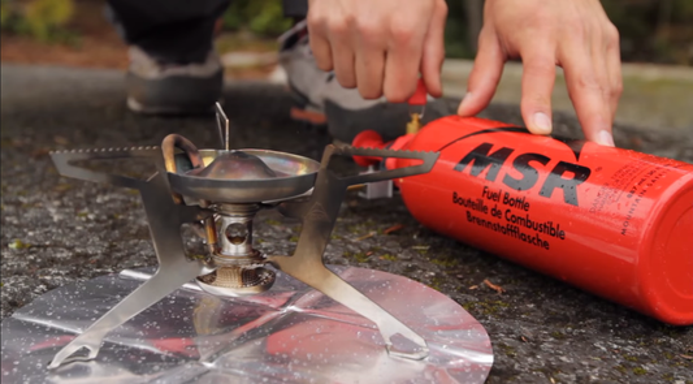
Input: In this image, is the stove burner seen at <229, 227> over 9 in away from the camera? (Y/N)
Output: Y.
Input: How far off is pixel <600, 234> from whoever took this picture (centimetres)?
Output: 58.1 cm.
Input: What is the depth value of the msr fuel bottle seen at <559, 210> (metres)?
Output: 0.603 m.
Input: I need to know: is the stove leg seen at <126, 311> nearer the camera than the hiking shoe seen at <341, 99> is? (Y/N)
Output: Y.
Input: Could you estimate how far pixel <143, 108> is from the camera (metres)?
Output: 1.126 m.
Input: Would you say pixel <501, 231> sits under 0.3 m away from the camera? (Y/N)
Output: N.
